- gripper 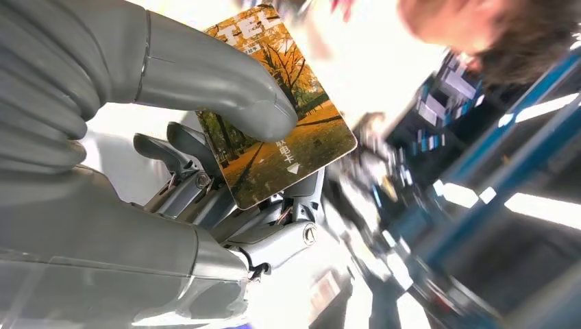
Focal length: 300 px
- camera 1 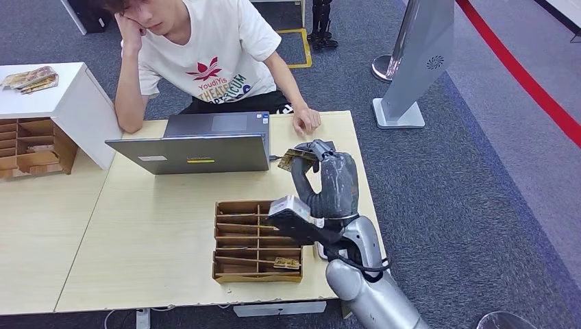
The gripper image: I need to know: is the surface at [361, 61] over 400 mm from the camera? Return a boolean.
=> true
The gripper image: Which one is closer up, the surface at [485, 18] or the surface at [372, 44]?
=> the surface at [485, 18]
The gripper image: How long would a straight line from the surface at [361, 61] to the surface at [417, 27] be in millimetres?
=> ~141 mm
